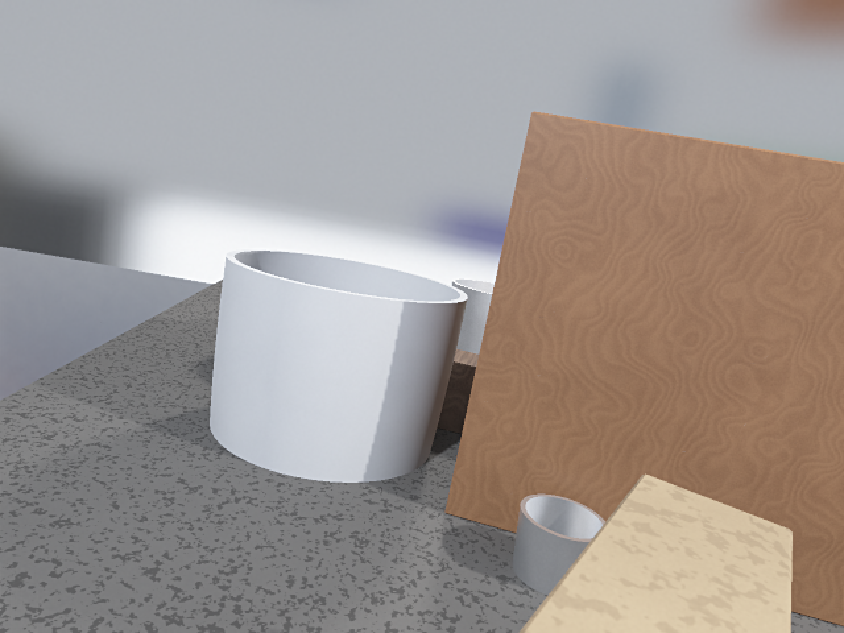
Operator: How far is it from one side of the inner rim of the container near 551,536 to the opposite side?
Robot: 3 cm
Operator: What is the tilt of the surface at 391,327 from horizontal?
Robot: 90°
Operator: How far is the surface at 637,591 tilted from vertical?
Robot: 90°
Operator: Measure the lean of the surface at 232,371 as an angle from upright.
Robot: 2°
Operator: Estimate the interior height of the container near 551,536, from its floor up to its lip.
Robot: 2 cm
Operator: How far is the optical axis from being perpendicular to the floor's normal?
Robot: 11°
